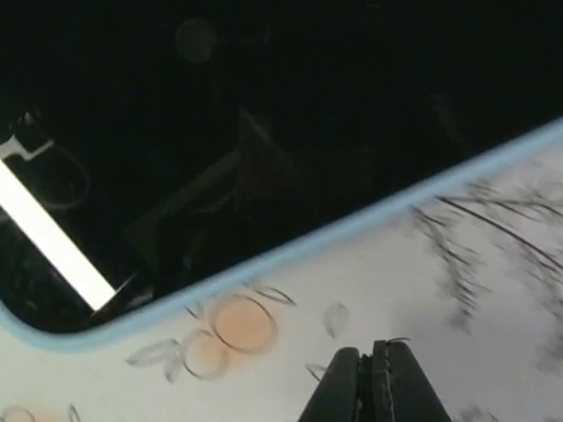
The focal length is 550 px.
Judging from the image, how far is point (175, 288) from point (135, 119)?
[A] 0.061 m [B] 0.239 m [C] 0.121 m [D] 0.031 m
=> D
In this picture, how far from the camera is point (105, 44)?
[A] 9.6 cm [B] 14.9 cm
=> A
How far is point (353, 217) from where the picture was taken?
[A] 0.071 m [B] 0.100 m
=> B
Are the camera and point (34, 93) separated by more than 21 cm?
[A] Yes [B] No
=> B
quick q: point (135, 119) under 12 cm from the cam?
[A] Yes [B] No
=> A
